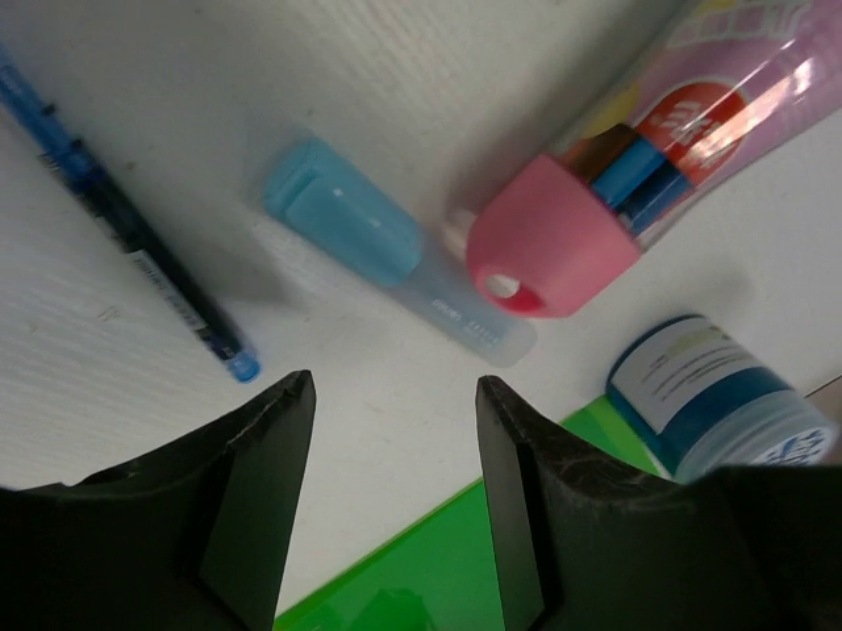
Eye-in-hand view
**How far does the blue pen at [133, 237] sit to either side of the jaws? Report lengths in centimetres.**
left: 6.6

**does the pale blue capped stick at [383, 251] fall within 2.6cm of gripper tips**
No

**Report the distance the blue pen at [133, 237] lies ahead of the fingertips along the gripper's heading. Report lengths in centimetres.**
1.7

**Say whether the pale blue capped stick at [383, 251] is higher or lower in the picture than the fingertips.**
Higher

